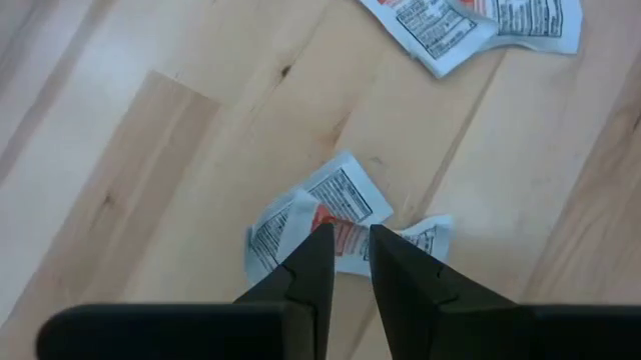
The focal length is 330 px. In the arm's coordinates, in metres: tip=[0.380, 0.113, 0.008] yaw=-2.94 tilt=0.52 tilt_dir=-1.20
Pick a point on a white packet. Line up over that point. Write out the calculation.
White packet: at (442, 31)
Spot straight below the gripper: (352, 235)
Error right in the image ≈ 0.035 m
Error up in the image ≈ 0.078 m
Image right, in the arm's axes = (cos(yaw), sin(yaw)) = (cos(-2.94), sin(-2.94)) = (-0.980, -0.200)
Image up, in the arm's axes = (-sin(yaw), cos(yaw)) = (0.200, -0.980)
Move = error right * image right + error up * image up = 0.035 * (-0.980, -0.200) + 0.078 * (0.200, -0.980) = (-0.019, -0.083) m
Target = tip + move = (0.380, 0.113) + (-0.019, -0.083) = (0.361, 0.030) m
Distance to move = sqrt((-0.019)^2 + (-0.083)^2) = 0.085 m
Lined up to begin with (within 0.02 m)? 0.085 >= 0.02, so no
